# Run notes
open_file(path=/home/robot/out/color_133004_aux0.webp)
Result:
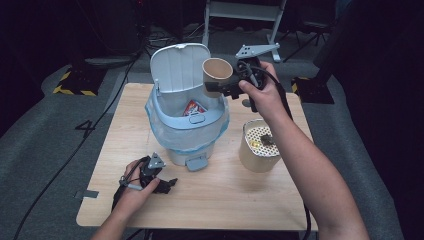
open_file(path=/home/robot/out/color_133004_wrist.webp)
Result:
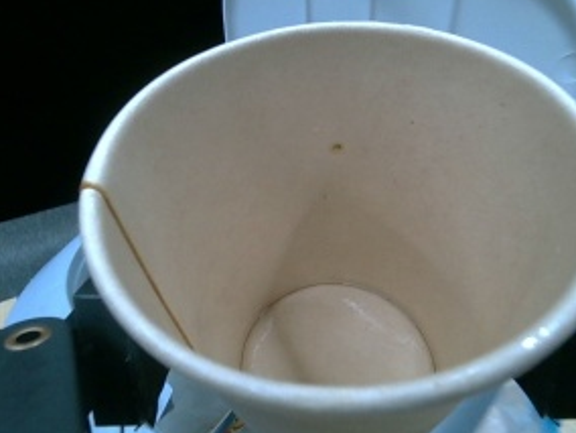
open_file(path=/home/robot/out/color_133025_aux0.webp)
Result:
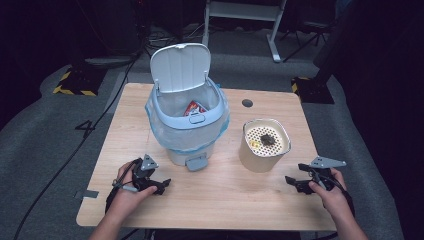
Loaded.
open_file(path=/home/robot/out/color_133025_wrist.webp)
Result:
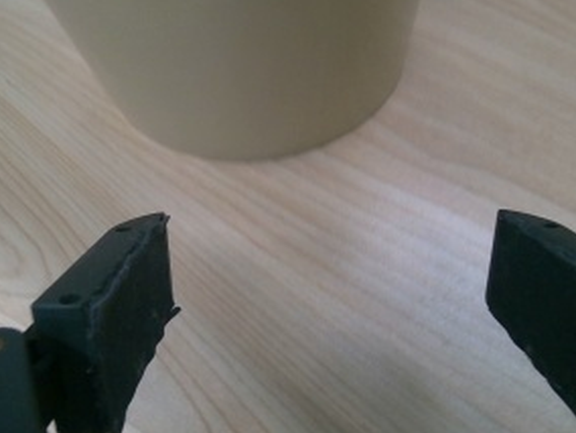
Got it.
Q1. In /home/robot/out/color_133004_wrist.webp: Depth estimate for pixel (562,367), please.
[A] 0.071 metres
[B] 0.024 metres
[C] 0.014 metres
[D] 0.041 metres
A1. [A] 0.071 metres

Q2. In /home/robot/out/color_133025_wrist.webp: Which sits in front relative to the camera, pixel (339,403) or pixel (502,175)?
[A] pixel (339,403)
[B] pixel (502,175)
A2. [A] pixel (339,403)

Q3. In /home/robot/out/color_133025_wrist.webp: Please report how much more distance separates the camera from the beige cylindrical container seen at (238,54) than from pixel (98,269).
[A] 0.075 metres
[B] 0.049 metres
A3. [B] 0.049 metres

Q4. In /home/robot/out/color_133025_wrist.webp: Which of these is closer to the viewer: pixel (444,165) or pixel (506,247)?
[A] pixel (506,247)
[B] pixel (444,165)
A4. [A] pixel (506,247)

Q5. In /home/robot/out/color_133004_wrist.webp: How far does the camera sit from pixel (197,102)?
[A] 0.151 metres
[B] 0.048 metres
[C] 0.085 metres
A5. [C] 0.085 metres

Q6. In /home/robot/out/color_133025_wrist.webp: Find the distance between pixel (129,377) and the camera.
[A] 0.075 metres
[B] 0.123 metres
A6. [A] 0.075 metres

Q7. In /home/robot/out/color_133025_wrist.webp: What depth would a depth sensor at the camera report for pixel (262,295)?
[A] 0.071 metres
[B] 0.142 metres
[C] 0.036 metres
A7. [B] 0.142 metres

